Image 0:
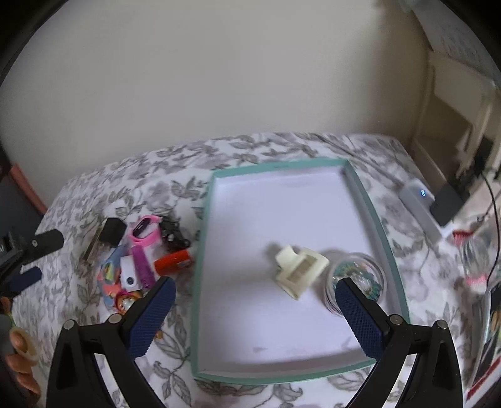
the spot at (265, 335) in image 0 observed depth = 18 centimetres.
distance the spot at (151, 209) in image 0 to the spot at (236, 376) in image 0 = 30 centimetres.
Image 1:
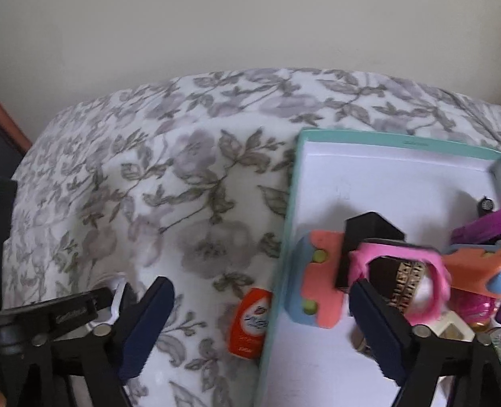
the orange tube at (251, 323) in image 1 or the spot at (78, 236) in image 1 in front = The orange tube at (251, 323) in image 1.
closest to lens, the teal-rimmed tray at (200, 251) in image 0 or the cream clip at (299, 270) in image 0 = The cream clip.
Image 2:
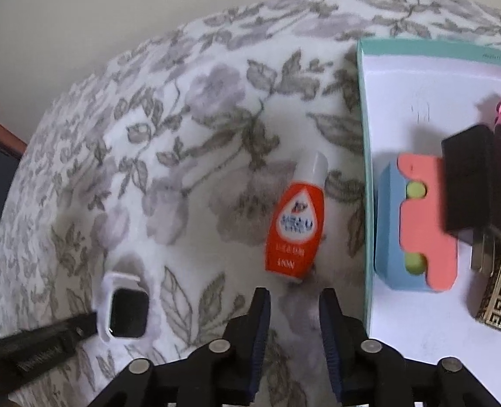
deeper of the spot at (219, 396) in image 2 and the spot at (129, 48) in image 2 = The spot at (129, 48) in image 2.
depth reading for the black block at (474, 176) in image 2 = 8 centimetres.
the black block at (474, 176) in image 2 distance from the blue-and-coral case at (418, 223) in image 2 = 4 centimetres.
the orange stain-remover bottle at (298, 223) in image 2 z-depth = 13 centimetres.
